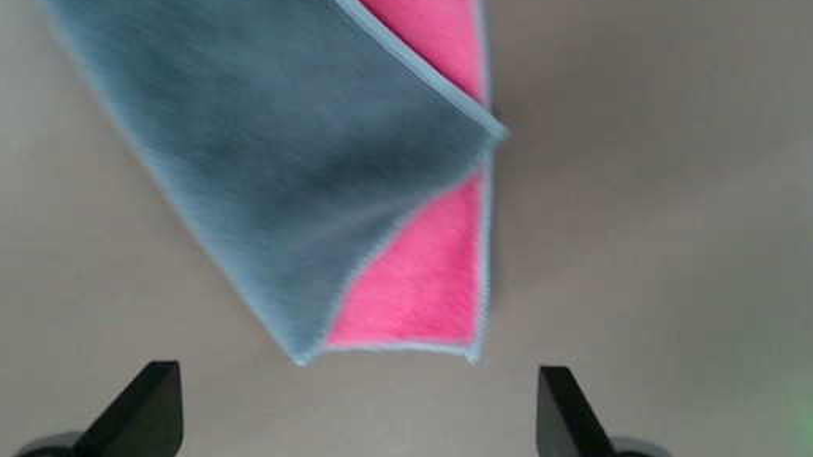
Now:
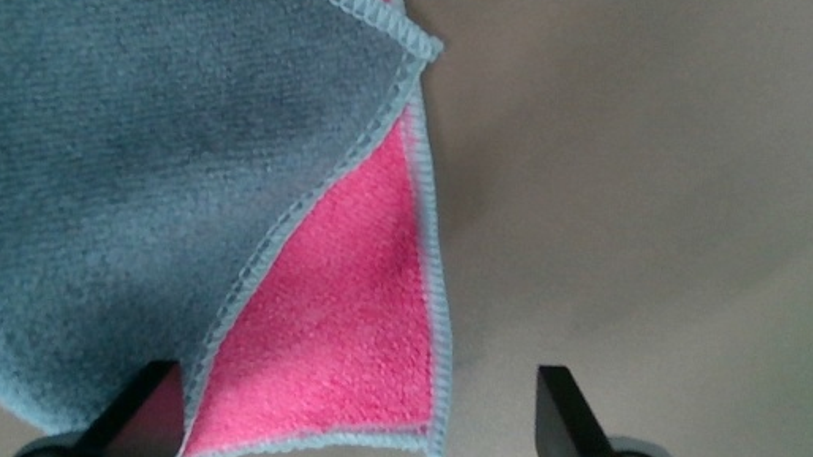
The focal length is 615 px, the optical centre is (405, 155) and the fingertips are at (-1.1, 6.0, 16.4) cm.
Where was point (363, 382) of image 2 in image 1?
[430, 313]
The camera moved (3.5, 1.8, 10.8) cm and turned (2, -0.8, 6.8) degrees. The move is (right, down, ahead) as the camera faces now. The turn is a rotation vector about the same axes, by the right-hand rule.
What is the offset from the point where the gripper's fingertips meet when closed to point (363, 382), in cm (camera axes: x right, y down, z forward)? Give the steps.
Same point in image 1: (430, 313)
Lens distortion: small
Without the rotation = (430, 313) rotated by (-2, 0.8, -6.8) degrees = (459, 332)
Parallax in x = 459 - 363 = 96 px
Pixels from centre = 459 - 405 = 54 px
Depth = (focal length * move right - pixels from centre * move ahead) / parallax = (615 * 3.5 - 54 * 10.8) / 96 = (2152.5 - 583.2) / 96 = 1569.3 / 96 = 16.3 cm
Right of the camera = (x - centre x) * depth / focal length = (363 - 405) * 16.3 / 615 = -1.1 cm
Down from the camera = (y - centre y) * depth / focal length = (382 - 155) * 16.3 / 615 = 6.0 cm
Offset = (right, down, depth) - fingertips = (-1.1, 6.0, 16.3) - (-1.1, 6.0, 16.4) = (0.0, 0.0, -0.1) cm
Between the fingers? yes
